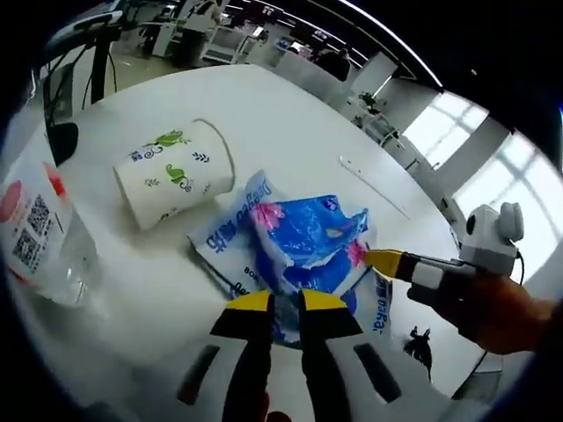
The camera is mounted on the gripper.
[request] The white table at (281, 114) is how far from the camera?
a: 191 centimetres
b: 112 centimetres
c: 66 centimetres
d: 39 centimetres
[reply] d
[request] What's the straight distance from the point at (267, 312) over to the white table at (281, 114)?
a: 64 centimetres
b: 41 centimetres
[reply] b
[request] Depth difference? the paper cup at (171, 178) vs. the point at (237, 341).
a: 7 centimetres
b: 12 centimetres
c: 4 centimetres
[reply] c
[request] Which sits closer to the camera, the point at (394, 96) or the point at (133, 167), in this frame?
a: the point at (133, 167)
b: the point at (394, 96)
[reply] a
